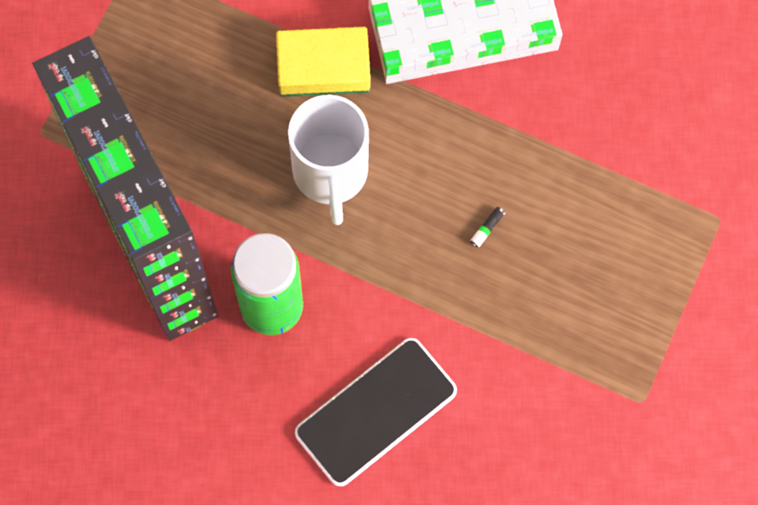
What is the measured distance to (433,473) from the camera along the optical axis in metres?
1.62

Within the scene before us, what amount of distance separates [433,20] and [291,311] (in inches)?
13.10

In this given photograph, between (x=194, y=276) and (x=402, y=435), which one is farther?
(x=402, y=435)

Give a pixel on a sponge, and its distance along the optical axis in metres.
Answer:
[323, 61], 1.704 metres

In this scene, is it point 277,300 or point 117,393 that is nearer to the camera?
point 277,300

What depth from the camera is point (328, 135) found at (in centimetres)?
171.3

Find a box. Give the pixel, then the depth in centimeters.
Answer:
(128, 186), 140.0 centimeters

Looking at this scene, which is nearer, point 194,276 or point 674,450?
point 194,276

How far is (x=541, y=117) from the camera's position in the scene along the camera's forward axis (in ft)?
5.67

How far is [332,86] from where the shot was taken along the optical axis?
1.71 meters

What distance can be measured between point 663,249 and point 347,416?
351mm

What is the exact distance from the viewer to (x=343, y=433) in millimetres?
1626

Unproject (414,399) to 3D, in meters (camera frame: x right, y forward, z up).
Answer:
(0.033, 1.636, -0.140)

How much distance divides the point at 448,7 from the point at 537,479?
0.47m

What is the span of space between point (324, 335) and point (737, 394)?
39.9cm

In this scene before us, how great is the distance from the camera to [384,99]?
1729 mm

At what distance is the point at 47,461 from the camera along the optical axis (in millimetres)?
1623

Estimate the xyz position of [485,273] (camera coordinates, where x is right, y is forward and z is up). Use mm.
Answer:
(104, 1680, -20)

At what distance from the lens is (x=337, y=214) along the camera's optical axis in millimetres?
1619
